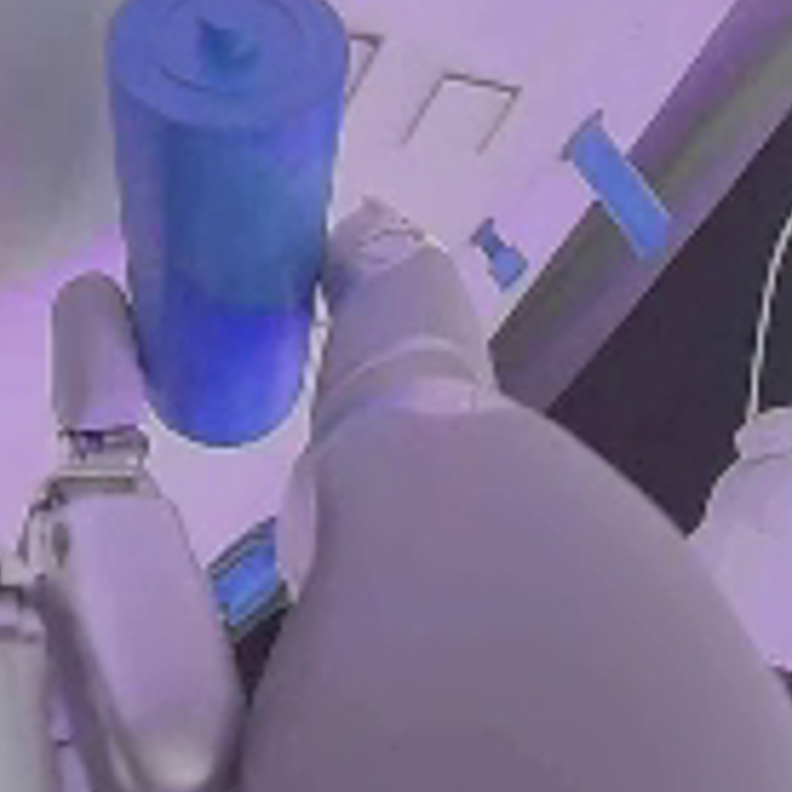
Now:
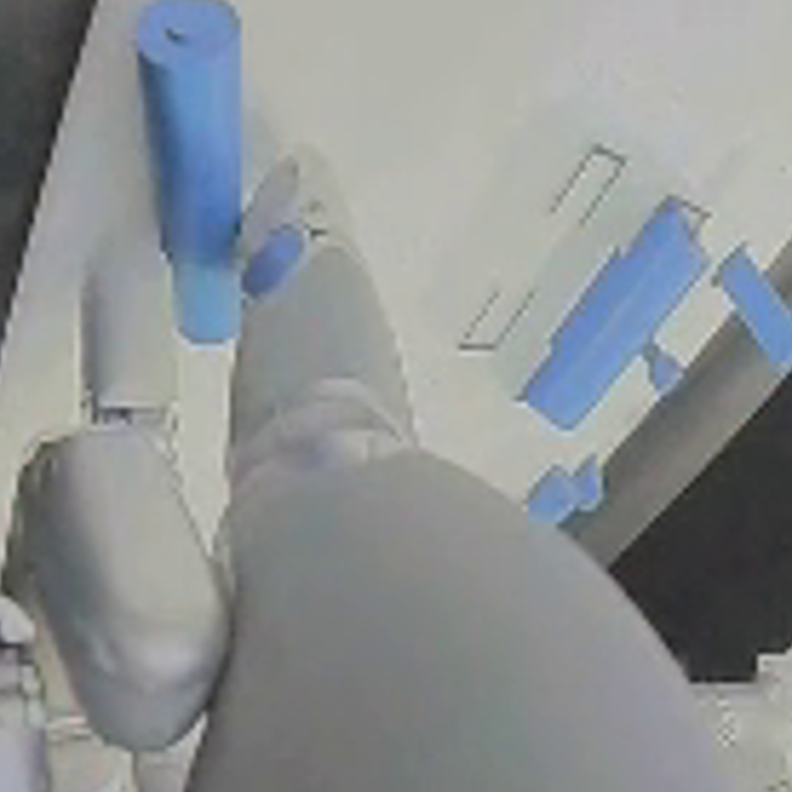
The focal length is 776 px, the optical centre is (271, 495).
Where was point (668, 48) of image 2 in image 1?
out of view
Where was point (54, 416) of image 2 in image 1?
out of view
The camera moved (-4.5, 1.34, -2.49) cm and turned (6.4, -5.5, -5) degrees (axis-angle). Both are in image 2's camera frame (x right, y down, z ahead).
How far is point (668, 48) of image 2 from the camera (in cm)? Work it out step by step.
Same point in image 1: out of view, so can't triangulate
Estimated depth ≈ 16.7 cm
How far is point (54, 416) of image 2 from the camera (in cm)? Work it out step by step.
Same point in image 1: out of view, so can't triangulate
Estimated depth ≈ 14.8 cm
